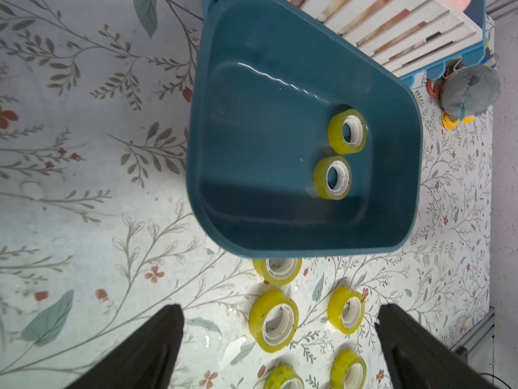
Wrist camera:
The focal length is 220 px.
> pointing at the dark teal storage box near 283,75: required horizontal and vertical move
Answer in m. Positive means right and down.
(-0.003, -0.088)
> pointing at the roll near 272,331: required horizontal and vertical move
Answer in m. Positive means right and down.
(-0.014, +0.128)
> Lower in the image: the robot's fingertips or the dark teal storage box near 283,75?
the robot's fingertips
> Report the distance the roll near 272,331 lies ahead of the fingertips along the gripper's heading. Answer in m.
0.075
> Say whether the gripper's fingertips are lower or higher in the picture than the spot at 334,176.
lower
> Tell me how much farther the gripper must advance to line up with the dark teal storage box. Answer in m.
0.180
